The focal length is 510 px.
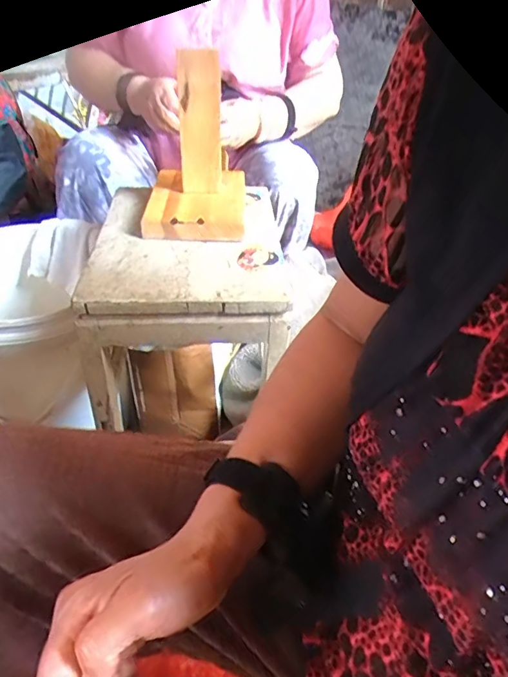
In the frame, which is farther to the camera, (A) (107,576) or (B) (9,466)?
(B) (9,466)

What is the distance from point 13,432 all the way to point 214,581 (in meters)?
0.19

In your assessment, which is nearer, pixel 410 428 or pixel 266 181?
pixel 410 428

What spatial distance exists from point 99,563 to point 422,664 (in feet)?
0.69

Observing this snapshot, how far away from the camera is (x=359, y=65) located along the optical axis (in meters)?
1.77

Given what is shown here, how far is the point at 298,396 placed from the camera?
0.36 metres

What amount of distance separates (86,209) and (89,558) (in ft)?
2.56

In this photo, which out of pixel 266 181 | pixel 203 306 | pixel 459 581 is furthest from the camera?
pixel 266 181

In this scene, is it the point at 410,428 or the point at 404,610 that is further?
the point at 404,610

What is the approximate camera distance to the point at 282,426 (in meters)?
0.35

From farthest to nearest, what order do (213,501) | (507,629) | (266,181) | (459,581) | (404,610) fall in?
(266,181), (213,501), (404,610), (459,581), (507,629)

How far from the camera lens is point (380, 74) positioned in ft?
5.67

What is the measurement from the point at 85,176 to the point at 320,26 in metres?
0.55

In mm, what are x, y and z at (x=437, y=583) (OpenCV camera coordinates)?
(82, 110, 230)

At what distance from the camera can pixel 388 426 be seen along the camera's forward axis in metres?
0.25

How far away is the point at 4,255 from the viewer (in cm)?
87.0

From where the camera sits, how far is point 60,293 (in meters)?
1.00

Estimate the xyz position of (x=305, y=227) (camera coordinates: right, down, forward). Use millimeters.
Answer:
(106, -228, 1051)

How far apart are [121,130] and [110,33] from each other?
17.1cm

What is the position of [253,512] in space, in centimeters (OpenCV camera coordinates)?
(0.0, 10.9, 32.1)

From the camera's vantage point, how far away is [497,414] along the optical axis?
0.664 feet

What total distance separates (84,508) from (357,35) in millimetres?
1897

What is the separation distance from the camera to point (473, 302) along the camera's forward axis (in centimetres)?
20.6
